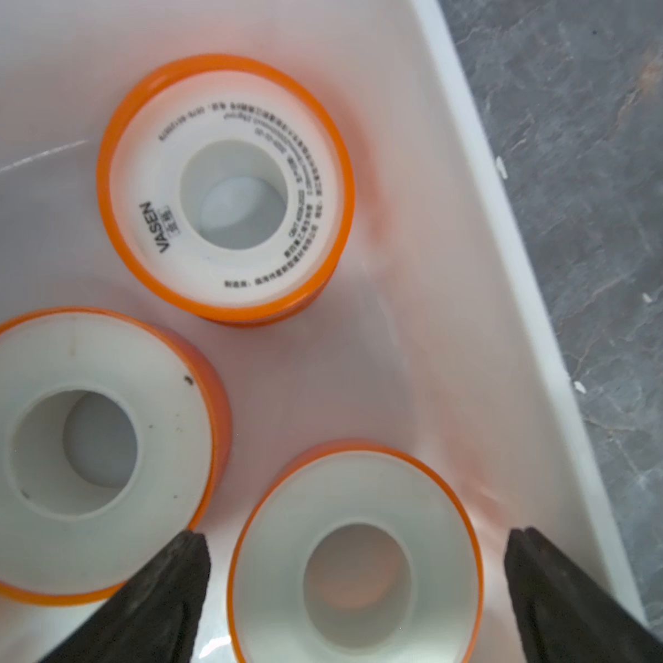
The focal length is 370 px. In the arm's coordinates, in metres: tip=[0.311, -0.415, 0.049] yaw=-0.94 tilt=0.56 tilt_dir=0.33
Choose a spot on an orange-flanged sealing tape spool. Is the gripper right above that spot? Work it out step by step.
Orange-flanged sealing tape spool: pixel (224, 167)
Spot straight below the gripper: (336, 493)
Error right in the image ≈ -0.038 m
Error up in the image ≈ 0.101 m
Image right, in the arm's axes = (cos(yaw), sin(yaw)) = (cos(-0.94), sin(-0.94)) = (0.590, -0.808)
Image up, in the arm's axes = (-sin(yaw), cos(yaw)) = (0.808, 0.590)
Move = error right × image right + error up × image up = -0.038 × (0.590, -0.808) + 0.101 × (0.808, 0.590) = (0.059, 0.090) m
Target = tip + move = (0.311, -0.415) + (0.059, 0.090) = (0.370, -0.325) m
Distance to move = √(0.059² + 0.090²) = 0.108 m
Lined up (within 0.02 m)? 0.108 ≥ 0.02, so no
